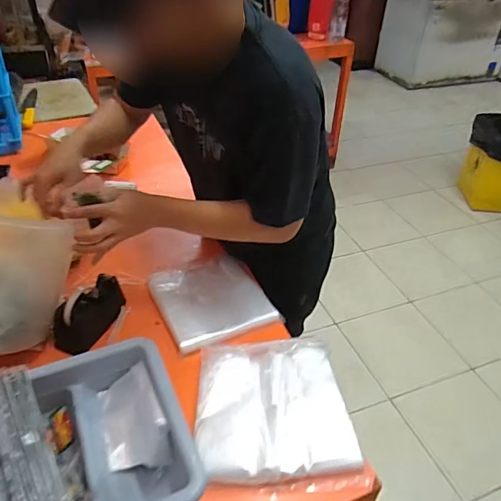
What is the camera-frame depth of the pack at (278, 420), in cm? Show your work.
Edge pixels: (194, 434), (356, 435)
Real span across the view ≈ 26.9 cm
Apparent span = √((356 − 194)² + (435 − 434)²) = 162 px
Focal length ≈ 460 px
Depth = focal length × real span / apparent span = 460 × 26.9 / 162 = 76.4 cm
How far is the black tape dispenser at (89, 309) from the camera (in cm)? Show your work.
Edge pixels: (117, 280), (55, 348)
Real span across the view ≈ 17.6 cm
Apparent span = √((117 − 55)² + (348 − 280)²) = 92 px
Depth = focal length × real span / apparent span = 460 × 17.6 / 92 = 88.0 cm
